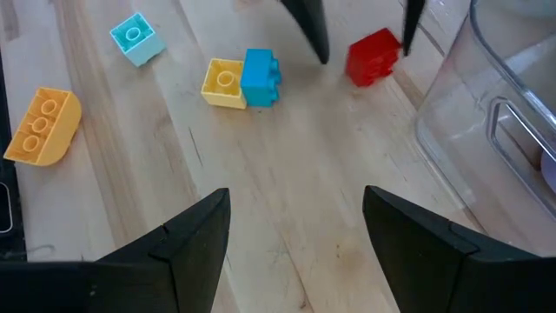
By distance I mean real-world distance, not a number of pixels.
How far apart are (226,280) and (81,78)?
22.6 cm

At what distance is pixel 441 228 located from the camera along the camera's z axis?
71 millimetres

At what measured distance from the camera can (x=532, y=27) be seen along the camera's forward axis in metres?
0.221

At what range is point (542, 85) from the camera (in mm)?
207

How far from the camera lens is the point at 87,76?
262 mm

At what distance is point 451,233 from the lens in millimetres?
68

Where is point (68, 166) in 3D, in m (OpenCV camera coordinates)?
(-0.175, 0.009, 0.236)

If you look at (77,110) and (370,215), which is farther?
(77,110)

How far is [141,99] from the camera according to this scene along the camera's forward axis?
0.247 m

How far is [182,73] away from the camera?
25.0cm

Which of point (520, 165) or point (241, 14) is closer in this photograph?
point (520, 165)

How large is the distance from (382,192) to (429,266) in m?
0.033

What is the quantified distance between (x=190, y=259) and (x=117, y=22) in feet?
0.967

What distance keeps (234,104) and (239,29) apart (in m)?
0.083

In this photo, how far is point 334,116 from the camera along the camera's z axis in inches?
8.68

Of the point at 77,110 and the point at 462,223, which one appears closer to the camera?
the point at 462,223

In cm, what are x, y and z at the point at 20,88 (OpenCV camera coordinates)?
(-24.4, -6.4, 26.8)
